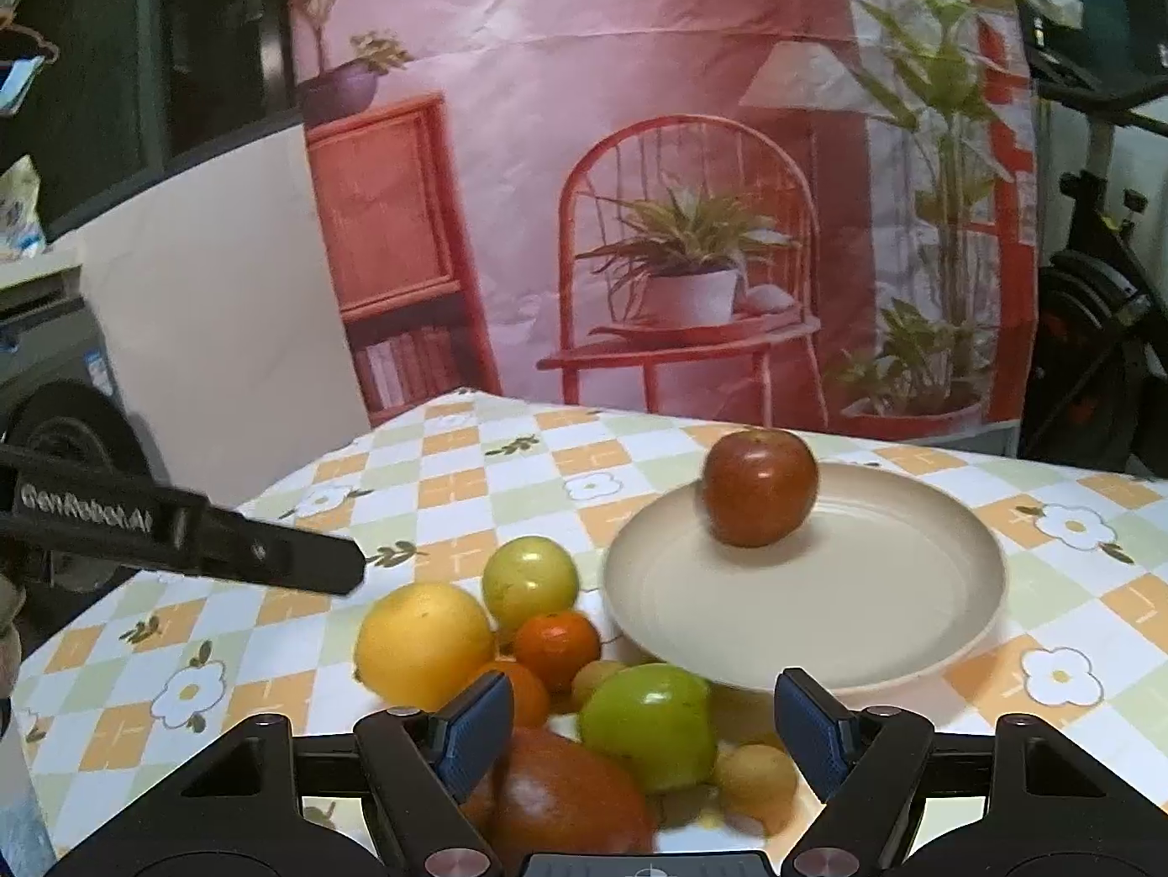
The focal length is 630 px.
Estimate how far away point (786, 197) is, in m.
0.851
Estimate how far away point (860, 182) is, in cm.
85.6
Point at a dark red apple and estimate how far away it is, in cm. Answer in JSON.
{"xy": [758, 478], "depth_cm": 31.1}
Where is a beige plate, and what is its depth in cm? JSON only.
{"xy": [889, 584], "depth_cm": 29.0}
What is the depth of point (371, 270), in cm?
77.4
